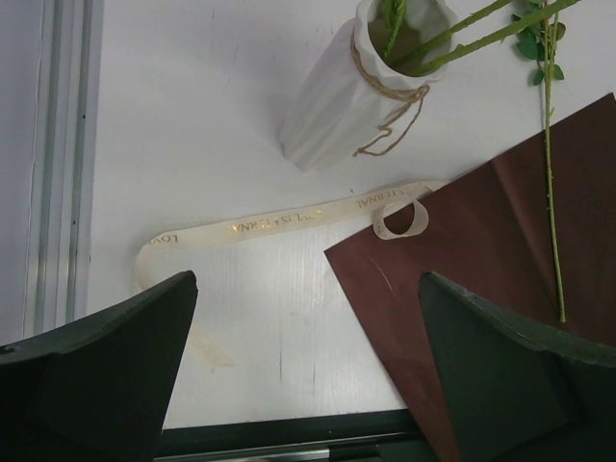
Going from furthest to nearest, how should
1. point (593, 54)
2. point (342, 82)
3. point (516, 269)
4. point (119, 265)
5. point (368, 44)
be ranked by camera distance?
point (593, 54) → point (516, 269) → point (119, 265) → point (342, 82) → point (368, 44)

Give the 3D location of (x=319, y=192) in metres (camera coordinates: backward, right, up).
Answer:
(-0.459, 0.011, 0.055)

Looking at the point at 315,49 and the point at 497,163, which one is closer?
the point at 315,49

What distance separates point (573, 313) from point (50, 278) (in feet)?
2.242

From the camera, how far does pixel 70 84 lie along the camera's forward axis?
42.1 centimetres

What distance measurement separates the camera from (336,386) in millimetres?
454

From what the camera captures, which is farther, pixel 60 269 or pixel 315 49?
pixel 315 49

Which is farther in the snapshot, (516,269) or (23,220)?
(516,269)

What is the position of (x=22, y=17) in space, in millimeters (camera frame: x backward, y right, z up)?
(-411, -315, 240)

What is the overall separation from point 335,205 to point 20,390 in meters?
0.415

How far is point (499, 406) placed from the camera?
0.087 m

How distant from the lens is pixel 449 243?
497 millimetres

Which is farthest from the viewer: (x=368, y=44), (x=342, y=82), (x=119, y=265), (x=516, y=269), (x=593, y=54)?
(x=593, y=54)

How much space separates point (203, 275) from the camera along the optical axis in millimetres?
423

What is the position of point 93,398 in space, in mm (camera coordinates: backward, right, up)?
(-80, -47, -35)

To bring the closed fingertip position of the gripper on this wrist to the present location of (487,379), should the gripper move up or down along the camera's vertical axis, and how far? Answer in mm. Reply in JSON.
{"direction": "down", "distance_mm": 18}

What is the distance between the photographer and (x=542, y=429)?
0.071 metres

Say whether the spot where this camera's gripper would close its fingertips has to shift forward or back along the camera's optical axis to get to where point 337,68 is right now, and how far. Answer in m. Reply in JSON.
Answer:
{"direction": "forward", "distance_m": 0.111}

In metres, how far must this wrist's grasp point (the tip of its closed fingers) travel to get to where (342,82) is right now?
0.170

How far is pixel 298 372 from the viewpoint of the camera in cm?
44.4

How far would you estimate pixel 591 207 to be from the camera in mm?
556

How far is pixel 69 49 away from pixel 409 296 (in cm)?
49.6

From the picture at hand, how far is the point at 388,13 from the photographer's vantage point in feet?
0.787

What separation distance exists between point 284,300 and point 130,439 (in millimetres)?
348

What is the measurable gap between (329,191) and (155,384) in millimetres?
372

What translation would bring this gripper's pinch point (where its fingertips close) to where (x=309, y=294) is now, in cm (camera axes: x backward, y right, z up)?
(-30.2, 0.1, -5.1)

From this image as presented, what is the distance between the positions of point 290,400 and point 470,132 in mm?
420
